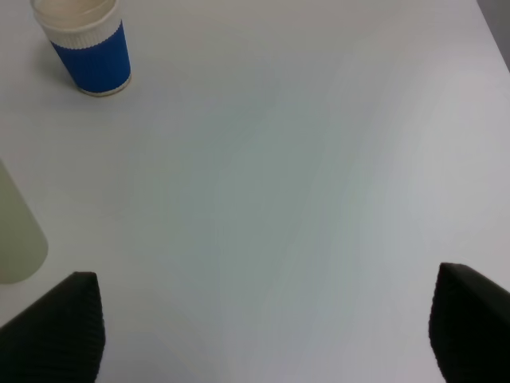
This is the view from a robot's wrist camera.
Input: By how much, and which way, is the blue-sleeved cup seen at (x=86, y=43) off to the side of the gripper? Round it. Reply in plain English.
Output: In the left-right direction, the blue-sleeved cup seen at (x=86, y=43) is displaced from the claw by 15 cm to the left.
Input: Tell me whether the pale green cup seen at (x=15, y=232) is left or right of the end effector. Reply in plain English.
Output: To line up with the pale green cup seen at (x=15, y=232), the gripper must shift left.
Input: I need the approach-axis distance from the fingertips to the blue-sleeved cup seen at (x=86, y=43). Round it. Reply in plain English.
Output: The gripper's remaining advance to be level with the blue-sleeved cup seen at (x=86, y=43) is 34 cm.
